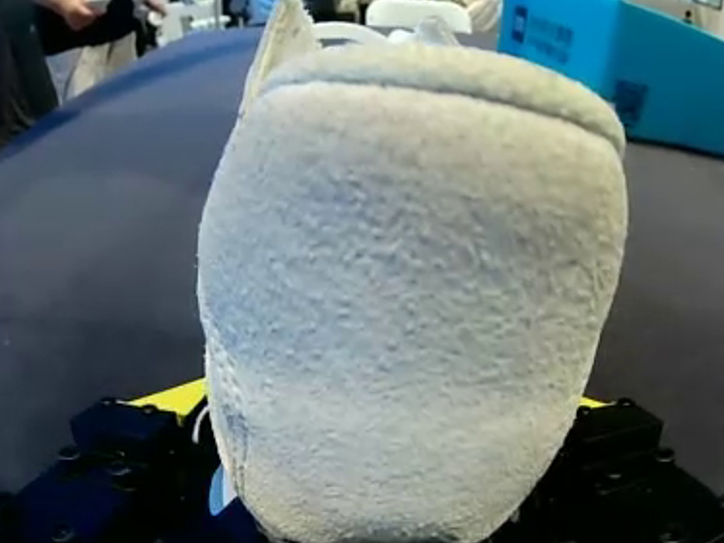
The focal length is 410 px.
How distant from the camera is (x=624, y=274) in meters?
0.19

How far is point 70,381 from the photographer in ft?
0.44

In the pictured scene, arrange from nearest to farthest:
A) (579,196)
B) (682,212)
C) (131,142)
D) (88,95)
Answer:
(579,196), (682,212), (131,142), (88,95)

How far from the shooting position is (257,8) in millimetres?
2646

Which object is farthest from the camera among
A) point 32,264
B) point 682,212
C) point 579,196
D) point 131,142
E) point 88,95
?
point 88,95

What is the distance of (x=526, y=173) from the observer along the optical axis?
49 mm

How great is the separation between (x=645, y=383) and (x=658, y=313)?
50 millimetres

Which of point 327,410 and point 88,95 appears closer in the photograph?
point 327,410

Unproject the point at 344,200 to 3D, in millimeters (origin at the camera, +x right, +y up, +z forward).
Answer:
(-2, 9, 51)

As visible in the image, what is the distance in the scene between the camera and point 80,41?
3.027 ft

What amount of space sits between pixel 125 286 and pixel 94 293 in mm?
18

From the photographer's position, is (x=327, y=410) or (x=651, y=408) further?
(x=651, y=408)

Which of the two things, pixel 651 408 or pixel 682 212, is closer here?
pixel 651 408

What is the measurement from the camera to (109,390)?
134mm

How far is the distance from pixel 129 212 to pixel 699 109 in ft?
1.78

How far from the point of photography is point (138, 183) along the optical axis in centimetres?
25.0

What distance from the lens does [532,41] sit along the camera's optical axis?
17.84 inches

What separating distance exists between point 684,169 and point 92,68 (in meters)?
1.51

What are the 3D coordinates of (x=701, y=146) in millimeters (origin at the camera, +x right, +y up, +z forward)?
(396, 134, 337)

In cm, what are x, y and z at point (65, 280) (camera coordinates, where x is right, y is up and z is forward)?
(-15.8, -0.9, 17.6)

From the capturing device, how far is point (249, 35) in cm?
68.3

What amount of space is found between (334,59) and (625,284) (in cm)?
20.1

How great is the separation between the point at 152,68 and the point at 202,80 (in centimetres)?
15.8
